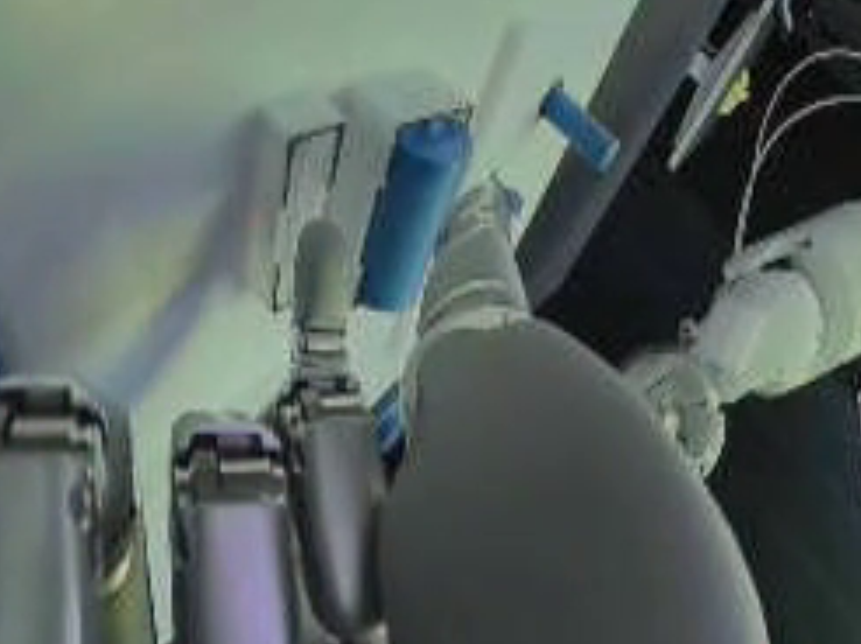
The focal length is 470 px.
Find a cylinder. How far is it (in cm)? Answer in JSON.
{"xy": [411, 211], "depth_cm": 14.5}
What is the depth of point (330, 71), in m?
0.12
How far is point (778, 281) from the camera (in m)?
0.33
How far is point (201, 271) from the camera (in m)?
0.13
